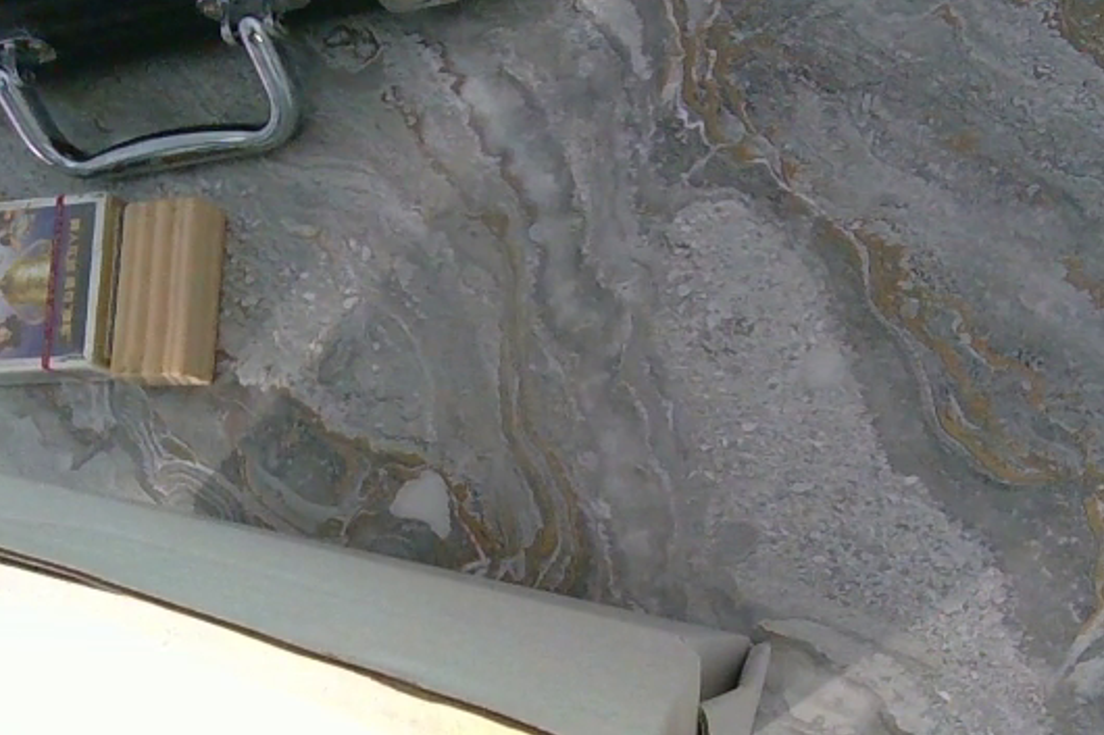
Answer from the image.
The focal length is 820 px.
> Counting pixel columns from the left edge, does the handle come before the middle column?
Yes
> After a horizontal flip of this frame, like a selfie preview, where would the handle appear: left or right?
Right
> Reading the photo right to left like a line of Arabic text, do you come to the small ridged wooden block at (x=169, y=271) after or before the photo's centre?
After
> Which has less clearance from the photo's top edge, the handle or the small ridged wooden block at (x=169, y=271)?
The handle
